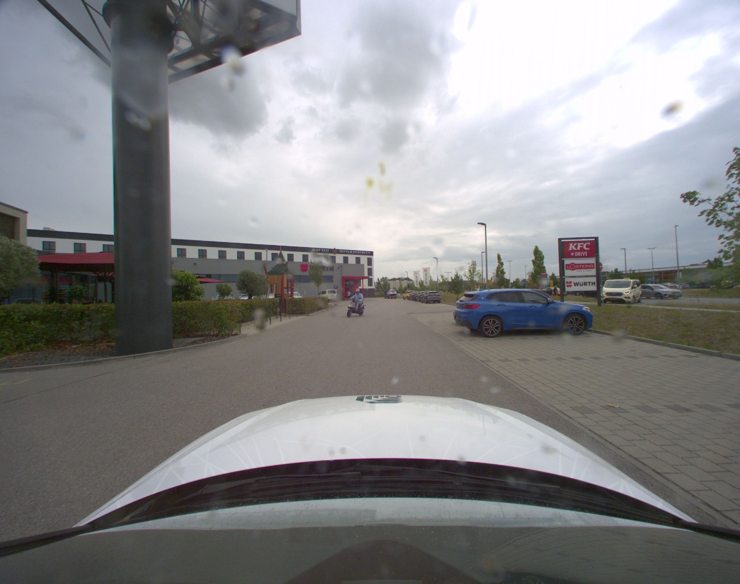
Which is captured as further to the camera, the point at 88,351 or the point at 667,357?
the point at 88,351

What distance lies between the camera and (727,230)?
8076 mm

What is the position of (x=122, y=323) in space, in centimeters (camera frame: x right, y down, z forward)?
(-785, 103, 859)

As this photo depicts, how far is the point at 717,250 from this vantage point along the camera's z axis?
30.2ft

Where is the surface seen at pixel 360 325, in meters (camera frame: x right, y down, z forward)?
(-0.64, 1.55, 12.26)

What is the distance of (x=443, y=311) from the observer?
62.7 ft

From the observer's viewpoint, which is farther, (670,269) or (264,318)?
(670,269)

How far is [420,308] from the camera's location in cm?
2407

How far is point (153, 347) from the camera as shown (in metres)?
7.36

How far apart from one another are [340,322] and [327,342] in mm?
5271

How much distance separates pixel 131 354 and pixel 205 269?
124ft

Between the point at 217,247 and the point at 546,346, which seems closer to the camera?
the point at 546,346

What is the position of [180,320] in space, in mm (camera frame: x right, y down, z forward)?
(-6308, 976, 8972)

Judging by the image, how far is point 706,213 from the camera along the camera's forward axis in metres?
8.75

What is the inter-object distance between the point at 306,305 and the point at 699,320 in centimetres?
1962

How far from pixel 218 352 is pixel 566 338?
9698 mm

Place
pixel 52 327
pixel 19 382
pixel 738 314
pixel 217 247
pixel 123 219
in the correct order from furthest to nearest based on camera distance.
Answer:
pixel 217 247, pixel 738 314, pixel 52 327, pixel 123 219, pixel 19 382

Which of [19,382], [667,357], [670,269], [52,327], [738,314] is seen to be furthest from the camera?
[670,269]

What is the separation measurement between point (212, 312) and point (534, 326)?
1036cm

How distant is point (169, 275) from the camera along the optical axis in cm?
778

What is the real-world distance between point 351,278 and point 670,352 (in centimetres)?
4724

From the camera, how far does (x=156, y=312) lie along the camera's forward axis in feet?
24.5

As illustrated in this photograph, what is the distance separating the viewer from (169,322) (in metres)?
7.76
